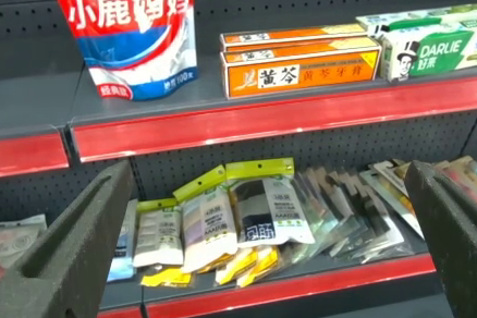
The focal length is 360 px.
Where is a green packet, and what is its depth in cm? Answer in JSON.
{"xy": [440, 48], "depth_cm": 44.4}
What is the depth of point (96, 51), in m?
0.408
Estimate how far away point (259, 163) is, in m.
0.842
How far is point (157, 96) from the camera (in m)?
0.436
